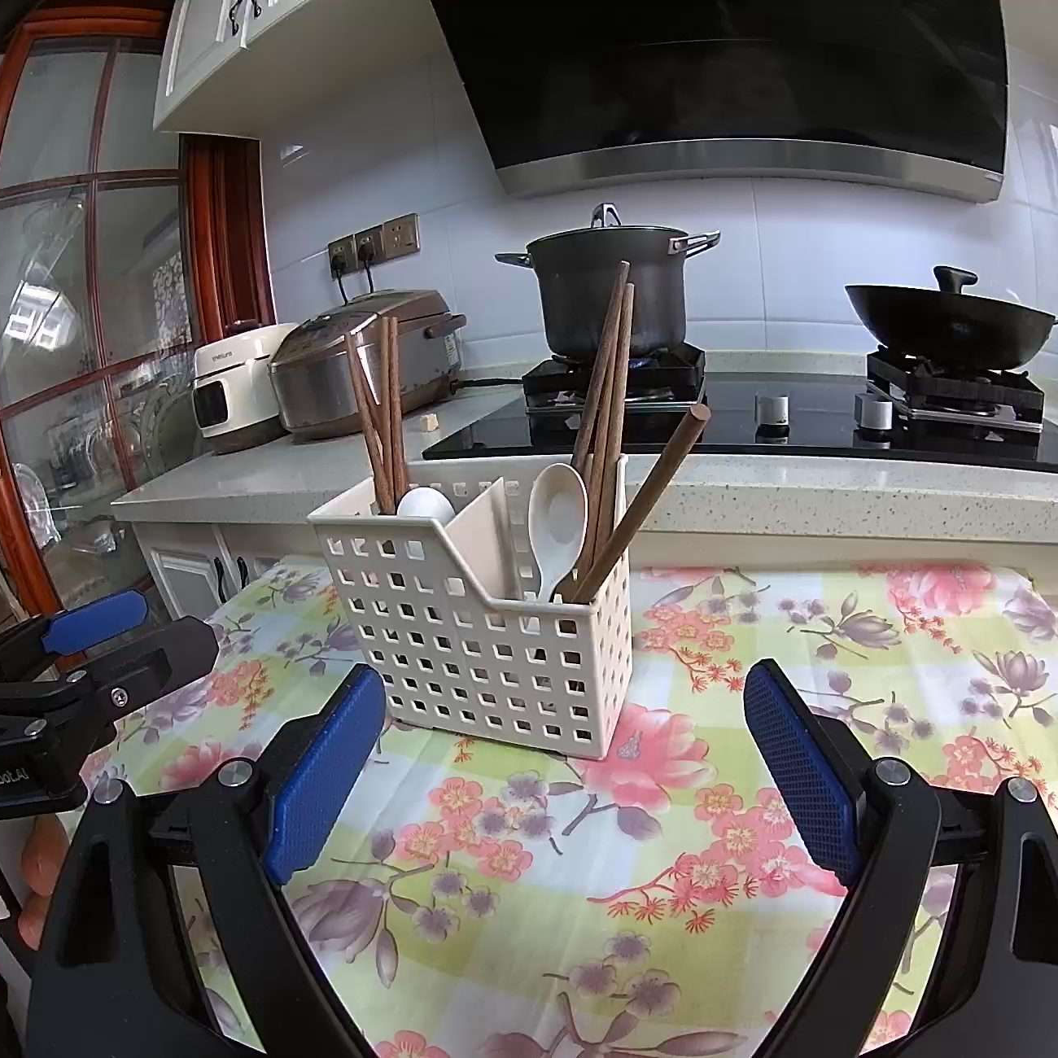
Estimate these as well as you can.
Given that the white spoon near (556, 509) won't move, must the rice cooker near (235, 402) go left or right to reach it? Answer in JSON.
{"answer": "right"}

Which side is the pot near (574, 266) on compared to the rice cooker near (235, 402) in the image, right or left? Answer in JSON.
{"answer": "right"}

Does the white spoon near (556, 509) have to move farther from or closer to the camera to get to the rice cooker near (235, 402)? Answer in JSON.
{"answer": "farther"}

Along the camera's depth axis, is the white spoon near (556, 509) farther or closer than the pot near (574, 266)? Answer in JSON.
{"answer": "closer"}

